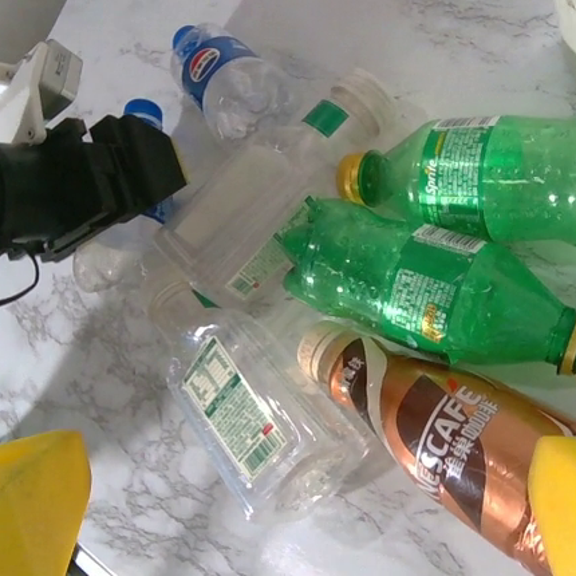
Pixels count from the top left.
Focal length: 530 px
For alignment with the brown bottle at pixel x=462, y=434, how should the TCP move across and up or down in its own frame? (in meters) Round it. 0.06 m right; 0.08 m down
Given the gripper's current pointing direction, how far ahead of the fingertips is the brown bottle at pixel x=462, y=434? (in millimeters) 88 mm
